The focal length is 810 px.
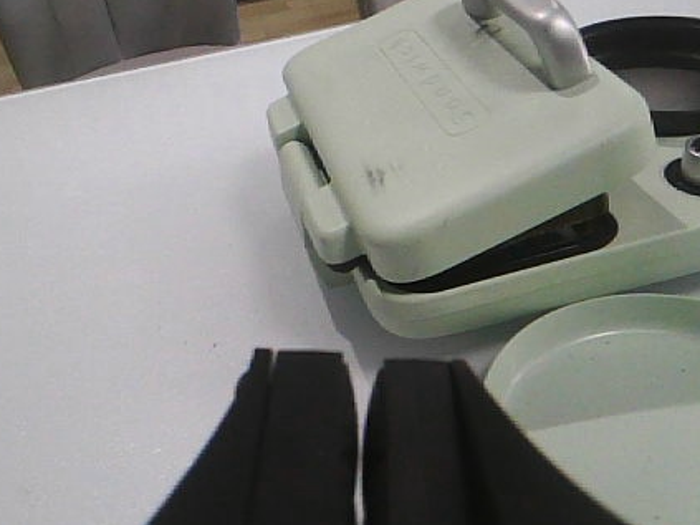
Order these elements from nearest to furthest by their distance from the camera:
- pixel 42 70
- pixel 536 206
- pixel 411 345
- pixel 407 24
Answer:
pixel 536 206
pixel 411 345
pixel 407 24
pixel 42 70

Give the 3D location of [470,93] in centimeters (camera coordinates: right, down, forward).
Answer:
(7.0, -9.7, 46.2)

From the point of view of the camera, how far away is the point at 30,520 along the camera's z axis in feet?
1.353

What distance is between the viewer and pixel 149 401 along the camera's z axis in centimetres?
46.9

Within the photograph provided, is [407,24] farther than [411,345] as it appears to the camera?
Yes

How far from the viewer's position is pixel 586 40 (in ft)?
2.042

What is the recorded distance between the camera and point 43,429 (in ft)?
1.514

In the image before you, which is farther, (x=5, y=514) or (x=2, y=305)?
(x=2, y=305)

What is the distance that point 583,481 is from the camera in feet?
1.262

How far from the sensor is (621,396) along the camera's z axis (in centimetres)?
42.2

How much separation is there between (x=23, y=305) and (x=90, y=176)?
171 mm

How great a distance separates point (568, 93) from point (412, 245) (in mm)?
120

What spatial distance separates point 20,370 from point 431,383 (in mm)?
451

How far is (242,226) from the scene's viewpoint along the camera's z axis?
23.76 inches

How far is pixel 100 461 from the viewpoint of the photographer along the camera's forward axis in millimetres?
438

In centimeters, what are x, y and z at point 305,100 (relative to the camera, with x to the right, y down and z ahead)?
(-3.0, -10.8, 53.8)

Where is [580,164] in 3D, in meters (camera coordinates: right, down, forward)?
(0.114, -0.049, 0.399)

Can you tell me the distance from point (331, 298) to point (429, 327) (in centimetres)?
10.2

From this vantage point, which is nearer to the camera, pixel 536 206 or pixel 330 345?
pixel 536 206

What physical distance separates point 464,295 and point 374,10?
95.4cm

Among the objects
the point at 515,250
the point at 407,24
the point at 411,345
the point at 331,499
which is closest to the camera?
the point at 331,499

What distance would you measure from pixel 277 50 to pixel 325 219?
1.564ft

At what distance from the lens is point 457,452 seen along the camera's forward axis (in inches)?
3.67
